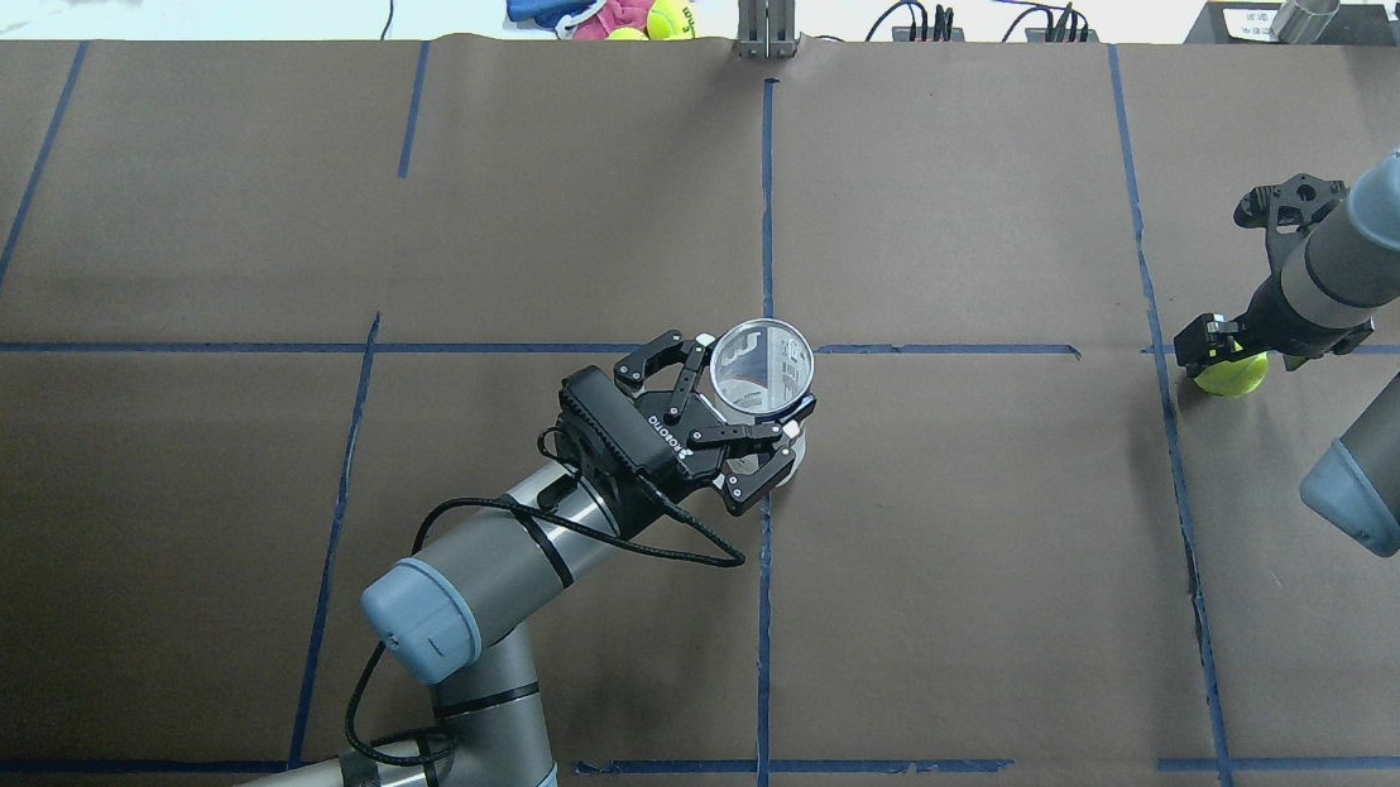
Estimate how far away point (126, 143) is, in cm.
98.0
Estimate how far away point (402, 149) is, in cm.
97.9
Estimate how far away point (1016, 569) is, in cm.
81.9
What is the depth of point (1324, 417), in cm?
87.4
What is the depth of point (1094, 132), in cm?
99.5
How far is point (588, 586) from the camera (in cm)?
80.8
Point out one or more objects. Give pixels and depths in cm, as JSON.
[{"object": "white tennis ball can", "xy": [760, 366], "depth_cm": 74.2}, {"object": "yellow tennis ball", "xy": [1235, 378], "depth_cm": 83.4}, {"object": "pink and blue toy pile", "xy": [571, 20], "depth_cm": 116.3}, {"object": "aluminium frame post", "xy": [765, 27], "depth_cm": 99.0}, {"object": "yellow ball among toys", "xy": [667, 20], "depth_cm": 111.3}]
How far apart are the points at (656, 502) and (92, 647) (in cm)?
58.1
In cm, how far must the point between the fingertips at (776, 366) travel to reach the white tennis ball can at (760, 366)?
6.7
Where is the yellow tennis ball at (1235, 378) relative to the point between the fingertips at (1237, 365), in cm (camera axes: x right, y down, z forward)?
-1.0, 1.3, -1.5
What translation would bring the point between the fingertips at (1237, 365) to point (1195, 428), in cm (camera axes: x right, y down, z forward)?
-3.2, 6.0, 1.8
